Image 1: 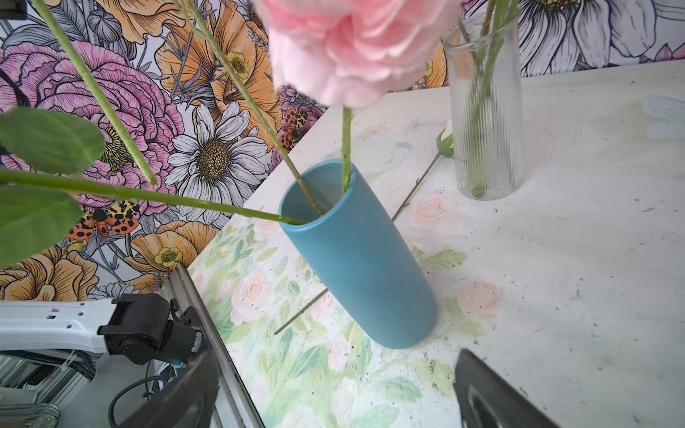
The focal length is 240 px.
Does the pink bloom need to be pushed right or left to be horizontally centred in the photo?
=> right
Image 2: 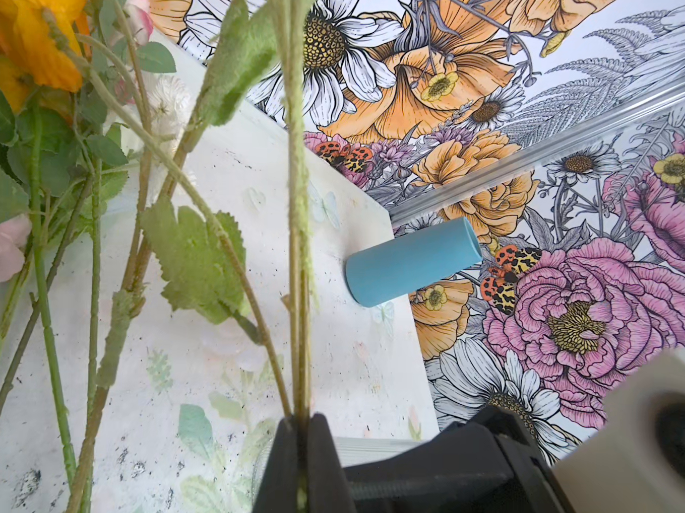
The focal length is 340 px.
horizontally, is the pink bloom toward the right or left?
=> right
